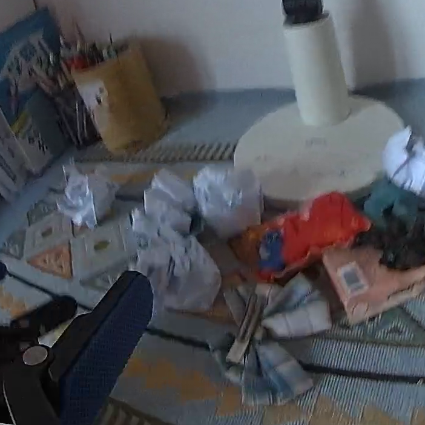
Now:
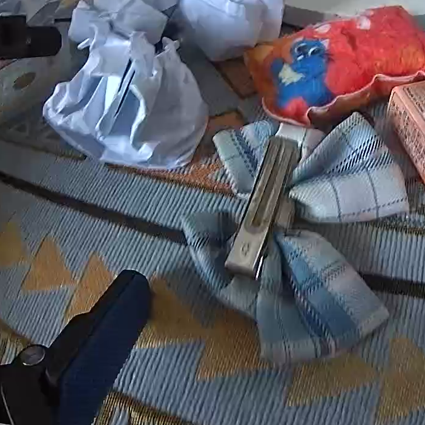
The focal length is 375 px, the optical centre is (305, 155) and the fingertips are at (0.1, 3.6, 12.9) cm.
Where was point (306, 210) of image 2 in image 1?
[271, 331]
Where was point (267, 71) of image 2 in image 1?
[253, 248]
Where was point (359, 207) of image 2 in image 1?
[300, 328]
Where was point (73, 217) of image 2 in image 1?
[149, 337]
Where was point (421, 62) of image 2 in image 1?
[339, 234]
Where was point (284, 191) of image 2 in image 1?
[258, 321]
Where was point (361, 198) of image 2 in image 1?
[301, 323]
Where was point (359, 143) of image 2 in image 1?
[301, 292]
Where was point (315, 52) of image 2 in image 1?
[276, 238]
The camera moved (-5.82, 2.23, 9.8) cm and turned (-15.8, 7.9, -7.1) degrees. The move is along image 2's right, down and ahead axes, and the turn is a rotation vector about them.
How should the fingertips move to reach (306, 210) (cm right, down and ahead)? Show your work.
Same point in image 1: (271, 331)
Lens distortion: large, but it mostly cancels out here
Without the rotation = (271, 331) rotated by (15.8, -7.9, 7.1) degrees = (208, 211)
Shift in x = 208 − 306 = -98 px
Pixels from centre = 208 − 305 = -97 px
Depth = (focal length × move right − pixels from centre × move ahead) ÷ shift = (375 × (-5.82) − (-97) × 9.8) ÷ (-98) = (-2182.5 − (-950.6)) ÷ (-98) = -1231.9 ÷ (-98) = 12.6 cm
Right of the camera = (x − centre x) × depth ÷ focal length = (306 − 305) × 12.6 ÷ 375 = 0.0 cm
Down from the camera = (y − centre y) × depth ÷ focal length = (210 − 155) × 12.6 ÷ 375 = 1.8 cm
From the fingertips = (right, down, depth) − fingertips = (0.0, 1.8, 12.6) − (0.1, 3.6, 12.9) = (-0.1, -1.8, -0.3) cm
Between the fingers? maybe
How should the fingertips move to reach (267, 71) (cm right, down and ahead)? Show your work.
Same point in image 1: (253, 248)
Lens distortion: small
Without the rotation = (253, 248) rotated by (15.8, -7.9, 7.1) degrees = (196, 134)
Shift in x = 196 − 267 = -71 px
Pixels from centre = 196 − 305 = -109 px
Depth = (focal length × move right − pixels from centre × move ahead) ÷ shift = (375 × (-5.82) − (-109) × 9.8) ÷ (-71) = (-2182.5 − (-1068.2)) ÷ (-71) = -1114.3 ÷ (-71) = 15.7 cm
Right of the camera = (x − centre x) × depth ÷ focal length = (267 − 305) × 15.7 ÷ 375 = -1.6 cm
Down from the camera = (y − centre y) × depth ÷ focal length = (71 − 155) × 15.7 ÷ 375 = -3.5 cm
From the fingertips = (right, down, depth) − fingertips = (-1.6, -3.5, 15.7) − (0.1, 3.6, 12.9) = (-1.7, -7.1, 2.8) cm
Between the fingers? no
